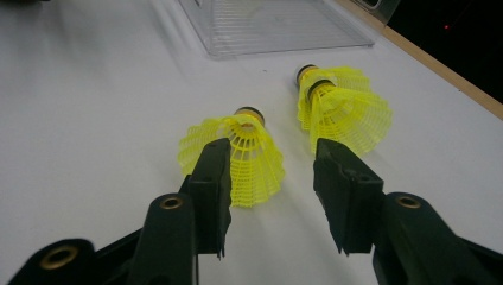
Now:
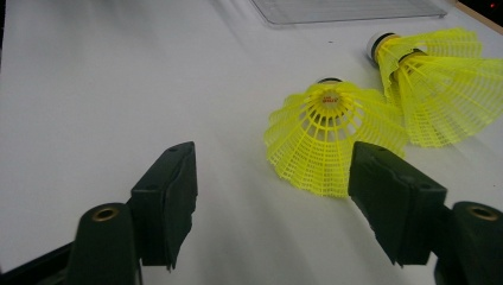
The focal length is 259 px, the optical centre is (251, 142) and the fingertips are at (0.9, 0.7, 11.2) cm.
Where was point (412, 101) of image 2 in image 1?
[319, 124]
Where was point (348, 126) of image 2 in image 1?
[259, 147]
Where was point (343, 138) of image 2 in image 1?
[254, 157]
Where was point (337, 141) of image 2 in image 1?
[250, 160]
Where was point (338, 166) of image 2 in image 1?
[248, 181]
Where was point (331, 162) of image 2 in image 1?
[243, 177]
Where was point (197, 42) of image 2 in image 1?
[142, 73]
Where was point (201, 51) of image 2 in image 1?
[144, 82]
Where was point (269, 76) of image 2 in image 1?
[203, 104]
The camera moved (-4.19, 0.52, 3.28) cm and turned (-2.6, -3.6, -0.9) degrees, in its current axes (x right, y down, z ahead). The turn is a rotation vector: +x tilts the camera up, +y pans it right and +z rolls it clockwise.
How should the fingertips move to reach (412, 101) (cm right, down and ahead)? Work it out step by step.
In image 1: (319, 124)
Lens distortion: small
With the camera's turn undone = (319, 124) rotated by (2.6, 3.6, 0.9) degrees = (337, 113)
Parallax in x = 337 - 412 = -75 px
Pixels from centre = 337 - 251 = 86 px
Depth = (focal length * move right - pixels from centre * move ahead) / parallax = (259 * (-4.19) - 86 * 3.28) / (-75) = (-1085.21 - 282.08) / (-75) = -1367.29 / (-75) = 18.2 cm
Right of the camera = (x - centre x) * depth / focal length = (412 - 251) * 18.2 / 259 = 11.3 cm
Down from the camera = (y - centre y) * depth / focal length = (101 - 142) * 18.2 / 259 = -2.9 cm
From the fingertips = (right, down, depth) - fingertips = (11.3, -2.9, 18.2) - (0.9, 0.7, 11.2) = (10.4, -3.6, 7.0) cm
Between the fingers? no
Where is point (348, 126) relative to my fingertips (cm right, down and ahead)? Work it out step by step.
In image 1: (259, 147)
Lens distortion: small
With the camera's turn undone = (259, 147) rotated by (2.6, 3.6, 0.9) degrees = (275, 135)
Parallax in x = 275 - 348 = -73 px
Pixels from centre = 275 - 251 = 24 px
Depth = (focal length * move right - pixels from centre * move ahead) / parallax = (259 * (-4.19) - 24 * 3.28) / (-73) = (-1085.21 - 78.72) / (-73) = -1163.93 / (-73) = 15.9 cm
Right of the camera = (x - centre x) * depth / focal length = (348 - 251) * 15.9 / 259 = 6.0 cm
Down from the camera = (y - centre y) * depth / focal length = (126 - 142) * 15.9 / 259 = -1.0 cm
From the fingertips = (right, down, depth) - fingertips = (6.0, -1.0, 15.9) - (0.9, 0.7, 11.2) = (5.1, -1.7, 4.7) cm
Between the fingers? no
